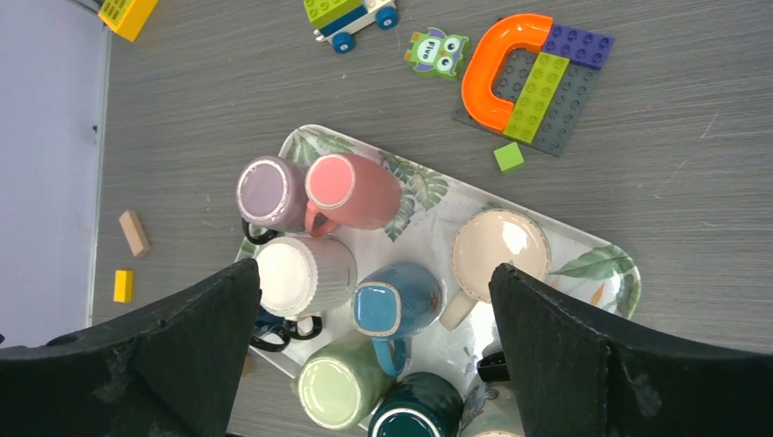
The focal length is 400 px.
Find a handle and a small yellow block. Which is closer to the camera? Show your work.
Handle: at (320, 228), depth ≈ 46.3 cm
Small yellow block: at (124, 275), depth ≈ 62.9 cm
Comparison: 46.3 < 62.9
Closer to the camera: handle
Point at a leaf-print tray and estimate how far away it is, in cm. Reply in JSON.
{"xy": [594, 272], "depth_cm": 39.8}
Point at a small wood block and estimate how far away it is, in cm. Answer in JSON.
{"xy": [129, 220], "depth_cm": 62.9}
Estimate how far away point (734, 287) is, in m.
0.360
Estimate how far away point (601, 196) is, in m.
0.405
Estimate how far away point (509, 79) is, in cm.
43.5
